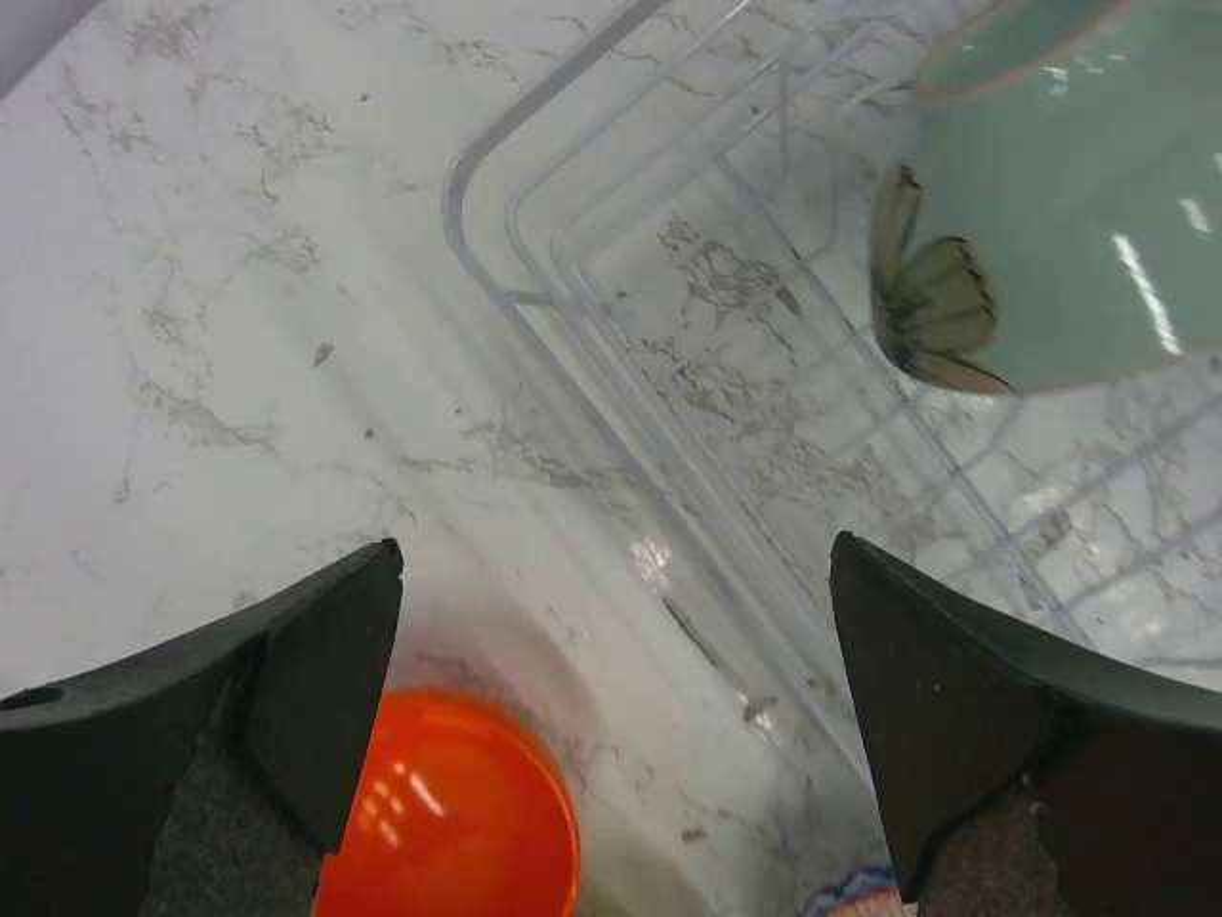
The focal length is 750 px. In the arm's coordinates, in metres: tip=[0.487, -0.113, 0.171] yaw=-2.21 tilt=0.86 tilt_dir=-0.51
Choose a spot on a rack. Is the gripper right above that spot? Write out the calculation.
Rack: pixel (680, 249)
Going straight down, the gripper lands at: (674, 497)
Error right in the image: about 0.003 m
Error up in the image: about 0.096 m
Image right, in the arm's axes = (cos(yaw), sin(yaw)) = (cos(-2.21), sin(-2.21)) = (-0.597, -0.803)
Image up, in the arm's axes = (-sin(yaw), cos(yaw)) = (0.803, -0.597)
Move = error right * image right + error up * image up = 0.003 * (-0.597, -0.803) + 0.096 * (0.803, -0.597) = (0.075, -0.060) m
New position = tip + move = (0.487, -0.113) + (0.075, -0.060) = (0.562, -0.173) m
Length of the move = sqrt(0.075^2 + (-0.060)^2) = 0.096 m
Lined up (within 0.02 m)? 0.096 >= 0.02, so no
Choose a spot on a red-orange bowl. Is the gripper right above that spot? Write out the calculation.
Red-orange bowl: pixel (461, 822)
Going straight down, the gripper lands at: (674, 497)
Error right in the image: about -0.083 m
Error up in the image: about -0.126 m
Image right, in the arm's axes = (cos(yaw), sin(yaw)) = (cos(-2.21), sin(-2.21)) = (-0.597, -0.803)
Image up, in the arm's axes = (-sin(yaw), cos(yaw)) = (0.803, -0.597)
Move = error right * image right + error up * image up = -0.083 * (-0.597, -0.803) + (-0.126) * (0.803, -0.597) = (-0.052, 0.142) m
New position = tip + move = (0.487, -0.113) + (-0.052, 0.142) = (0.435, 0.029) m
Length of the move = sqrt((-0.052)^2 + 0.142^2) = 0.151 m
Lined up (within 0.02 m)? 0.151 >= 0.02, so no
